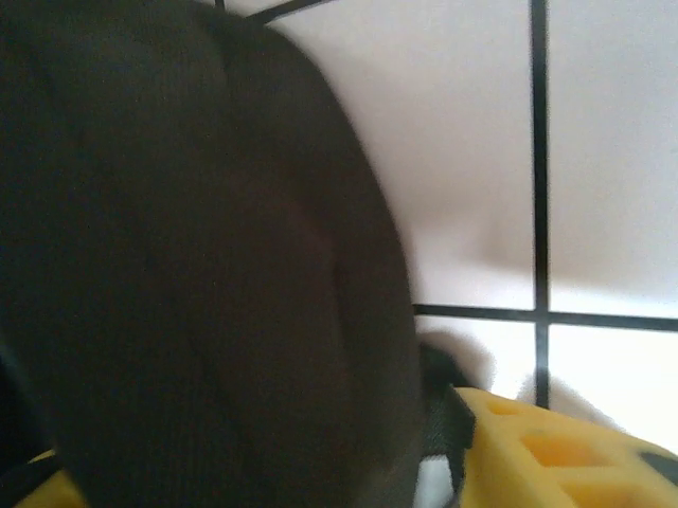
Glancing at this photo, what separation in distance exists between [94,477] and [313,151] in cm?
9.6

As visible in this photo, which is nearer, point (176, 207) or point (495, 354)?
point (176, 207)

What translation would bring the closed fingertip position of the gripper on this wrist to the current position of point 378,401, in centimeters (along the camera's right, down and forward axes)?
(1.0, 0.7, 2.8)

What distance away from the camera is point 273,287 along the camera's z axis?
0.353 feet

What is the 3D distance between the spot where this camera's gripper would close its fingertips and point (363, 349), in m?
0.030

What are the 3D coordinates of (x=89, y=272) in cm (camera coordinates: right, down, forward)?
(-4.9, 0.3, 8.1)

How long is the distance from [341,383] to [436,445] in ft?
0.166

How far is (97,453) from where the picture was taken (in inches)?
2.59

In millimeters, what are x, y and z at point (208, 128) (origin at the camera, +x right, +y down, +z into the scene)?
(-35, -35, 112)

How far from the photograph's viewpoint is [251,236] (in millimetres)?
108

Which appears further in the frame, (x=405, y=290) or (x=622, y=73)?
(x=405, y=290)

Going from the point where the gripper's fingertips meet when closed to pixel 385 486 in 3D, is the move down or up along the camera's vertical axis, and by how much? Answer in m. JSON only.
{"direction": "down", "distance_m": 0.032}

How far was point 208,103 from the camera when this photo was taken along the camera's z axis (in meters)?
0.115

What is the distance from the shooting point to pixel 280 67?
12.7 cm

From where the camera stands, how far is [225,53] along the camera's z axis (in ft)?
0.405

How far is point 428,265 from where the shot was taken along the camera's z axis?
0.134 metres

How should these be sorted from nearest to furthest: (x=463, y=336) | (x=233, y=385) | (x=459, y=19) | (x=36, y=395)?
(x=36, y=395), (x=233, y=385), (x=459, y=19), (x=463, y=336)

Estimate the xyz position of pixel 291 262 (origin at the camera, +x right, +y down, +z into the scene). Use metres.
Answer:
(-0.013, 0.001, 0.113)

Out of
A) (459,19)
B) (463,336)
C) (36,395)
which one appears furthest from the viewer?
(463,336)

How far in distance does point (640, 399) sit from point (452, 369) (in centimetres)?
5.1

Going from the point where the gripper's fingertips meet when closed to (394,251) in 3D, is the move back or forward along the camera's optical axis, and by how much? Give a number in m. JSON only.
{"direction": "forward", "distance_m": 0.039}

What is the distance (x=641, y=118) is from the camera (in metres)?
0.100

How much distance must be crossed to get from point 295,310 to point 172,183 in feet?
0.143

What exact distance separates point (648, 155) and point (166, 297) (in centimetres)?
11.7

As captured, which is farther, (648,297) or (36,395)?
(648,297)

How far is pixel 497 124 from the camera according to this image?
115 millimetres
